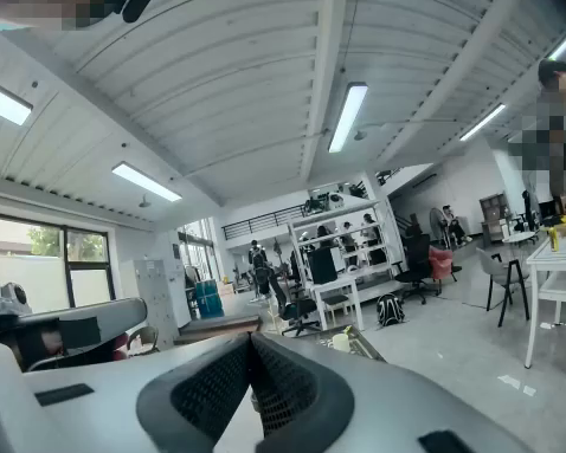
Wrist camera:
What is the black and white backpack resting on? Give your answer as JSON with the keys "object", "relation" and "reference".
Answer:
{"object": "backpack", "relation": "on", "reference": "floor"}
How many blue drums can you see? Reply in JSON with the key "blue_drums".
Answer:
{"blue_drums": 1}
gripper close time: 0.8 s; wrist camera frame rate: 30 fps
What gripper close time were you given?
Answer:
0.8 s
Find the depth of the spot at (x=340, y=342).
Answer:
about 2.6 ft
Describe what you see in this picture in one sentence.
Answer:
A tilted wide-angle view of a bright, workshop-like room with a ribbed white ceiling, strip lights, several people, office chairs, a white frame and a table, with a pale grey and black structure in the foreground.
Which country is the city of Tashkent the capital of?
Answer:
Uzbekistan
